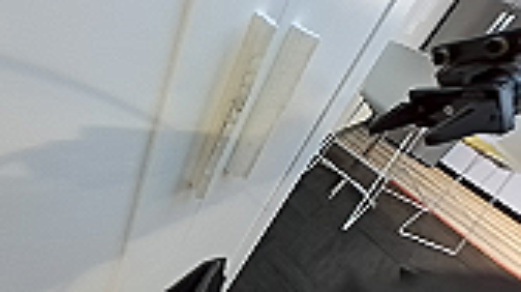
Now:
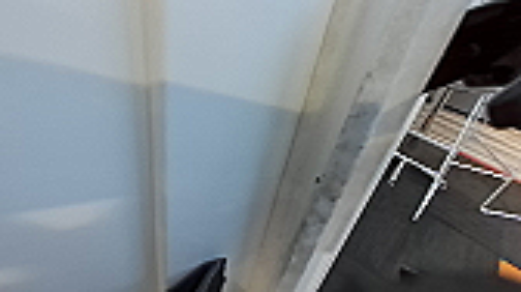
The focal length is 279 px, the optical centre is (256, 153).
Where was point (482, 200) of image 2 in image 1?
[401, 223]
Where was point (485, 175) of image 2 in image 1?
[406, 203]
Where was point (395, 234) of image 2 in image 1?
[324, 239]
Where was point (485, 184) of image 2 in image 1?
[406, 211]
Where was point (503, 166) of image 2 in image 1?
[422, 197]
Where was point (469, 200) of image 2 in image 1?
[391, 222]
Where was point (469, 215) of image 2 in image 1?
[389, 234]
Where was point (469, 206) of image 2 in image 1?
[390, 227]
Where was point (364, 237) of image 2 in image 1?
[297, 237]
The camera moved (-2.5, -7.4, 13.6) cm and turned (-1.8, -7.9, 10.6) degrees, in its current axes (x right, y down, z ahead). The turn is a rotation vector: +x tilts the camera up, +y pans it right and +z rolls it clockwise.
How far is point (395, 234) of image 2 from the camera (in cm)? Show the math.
Match in image 1: (324, 239)
Lens distortion: small
With the camera's turn undone = (324, 239) rotated by (1.8, 7.9, -10.6) degrees = (380, 215)
Disparity in y = 215 - 234 = -19 px
Pixels from centre = 215 - 153 = 62 px
Depth = (focal length · move down - pixels from centre · move ahead) / disparity = (279 · (-7.4) - 62 · 13.6) / (-19) = (-2064.6 - 843.2) / (-19) = -2907.8 / (-19) = 153.0 cm
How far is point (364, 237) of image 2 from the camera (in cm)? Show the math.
Match in image 1: (297, 237)
Lens distortion: small
With the camera's turn undone = (297, 237) rotated by (1.8, 7.9, -10.6) degrees = (351, 217)
Disparity in y = 217 - 237 = -20 px
Pixels from centre = 217 - 153 = 64 px
Depth = (focal length · move down - pixels from centre · move ahead) / disparity = (279 · (-7.4) - 64 · 13.6) / (-20) = (-2064.6 - 870.4) / (-20) = -2935 / (-20) = 146.8 cm
